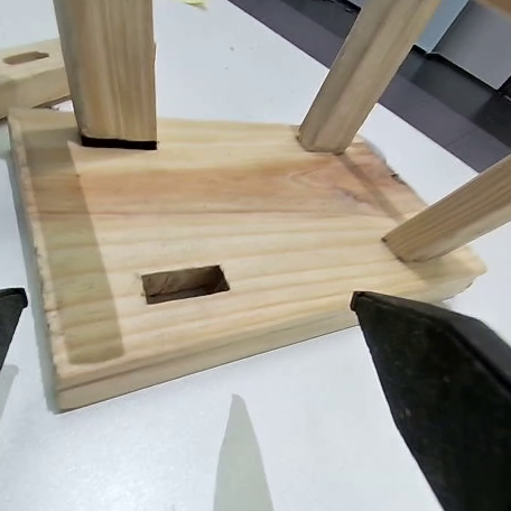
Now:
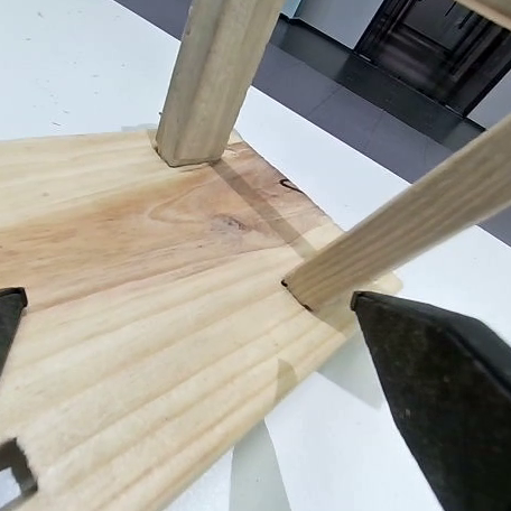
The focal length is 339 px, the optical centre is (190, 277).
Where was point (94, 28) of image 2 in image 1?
[269, 61]
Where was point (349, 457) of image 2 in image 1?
hidden
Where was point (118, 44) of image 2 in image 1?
[286, 74]
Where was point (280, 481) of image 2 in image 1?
hidden
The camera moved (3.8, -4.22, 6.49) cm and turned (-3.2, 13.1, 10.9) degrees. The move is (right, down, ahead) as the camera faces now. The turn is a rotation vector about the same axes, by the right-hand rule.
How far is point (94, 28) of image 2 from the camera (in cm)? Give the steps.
In image 1: (269, 61)
Lens distortion: small
Without the rotation = (269, 61) rotated by (3.2, -13.1, -10.9) degrees = (147, 32)
Parallax in x = 147 - 94 = 53 px
Pixels from centre = 147 - 190 = -43 px
Depth = (focal length * move right - pixels from centre * move ahead) / parallax = (339 * 3.8 - (-43) * 6.49) / 53 = (1288.2 - (-279.07)) / 53 = 1567.27 / 53 = 29.6 cm
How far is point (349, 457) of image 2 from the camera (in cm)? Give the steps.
In image 1: hidden, so can't triangulate
Estimated depth ~ 12.7 cm
